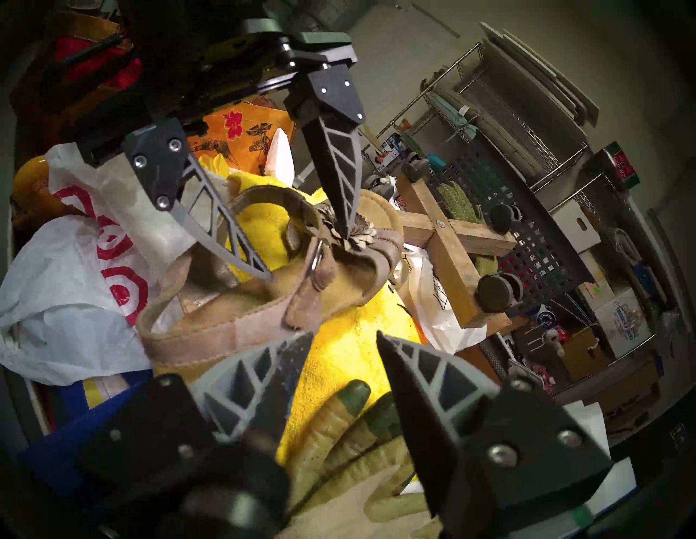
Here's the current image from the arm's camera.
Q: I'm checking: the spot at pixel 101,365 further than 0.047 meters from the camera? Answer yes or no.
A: yes
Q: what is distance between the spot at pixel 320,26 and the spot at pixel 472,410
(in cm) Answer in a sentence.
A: The direct distance between the spot at pixel 320,26 and the spot at pixel 472,410 works out to 396.4 centimeters.
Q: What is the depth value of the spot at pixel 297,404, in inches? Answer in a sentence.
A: From the lens, the spot at pixel 297,404 is about 6.9 inches away.
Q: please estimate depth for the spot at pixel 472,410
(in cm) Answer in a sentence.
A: The camera is separated from the spot at pixel 472,410 by 6.4 centimeters.
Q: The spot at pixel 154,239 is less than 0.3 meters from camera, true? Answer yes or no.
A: yes
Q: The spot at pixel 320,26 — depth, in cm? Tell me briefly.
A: The depth of the spot at pixel 320,26 is 277.1 centimeters.
